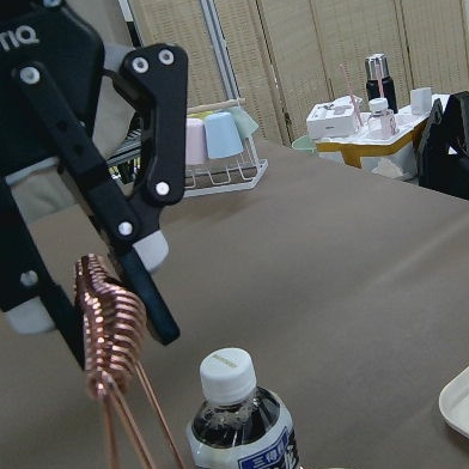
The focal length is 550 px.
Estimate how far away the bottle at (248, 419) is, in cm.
32.2
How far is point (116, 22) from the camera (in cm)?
188.2
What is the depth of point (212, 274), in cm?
86.0
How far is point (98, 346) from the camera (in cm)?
17.1
